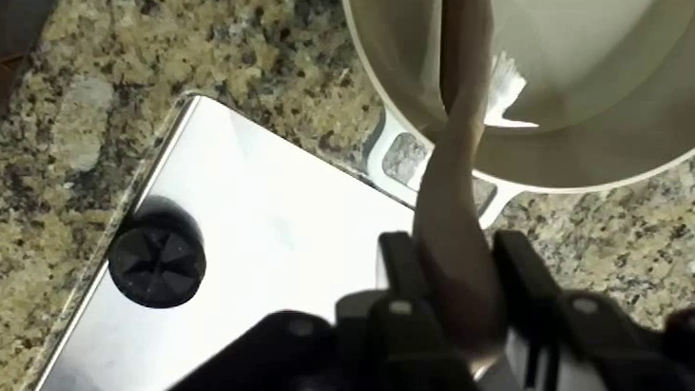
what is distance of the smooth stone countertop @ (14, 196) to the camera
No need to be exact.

17 inches

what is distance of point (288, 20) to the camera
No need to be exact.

17 inches

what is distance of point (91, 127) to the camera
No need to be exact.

17 inches

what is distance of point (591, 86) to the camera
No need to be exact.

18 inches

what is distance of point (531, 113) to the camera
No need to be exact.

18 inches

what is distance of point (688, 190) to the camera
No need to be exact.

20 inches

